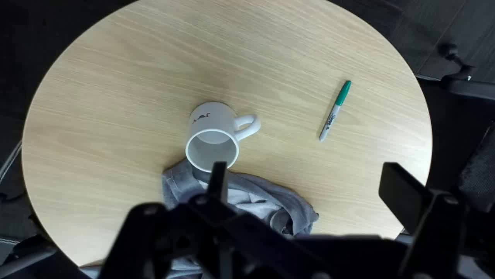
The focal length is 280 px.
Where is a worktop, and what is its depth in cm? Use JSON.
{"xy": [116, 97], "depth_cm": 52.6}
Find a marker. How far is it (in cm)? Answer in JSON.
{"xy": [334, 111], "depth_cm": 56.0}
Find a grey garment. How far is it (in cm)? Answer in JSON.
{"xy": [267, 198], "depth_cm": 62.6}
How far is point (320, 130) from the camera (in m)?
0.592
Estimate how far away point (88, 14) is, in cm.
116.0
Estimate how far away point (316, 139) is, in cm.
60.3
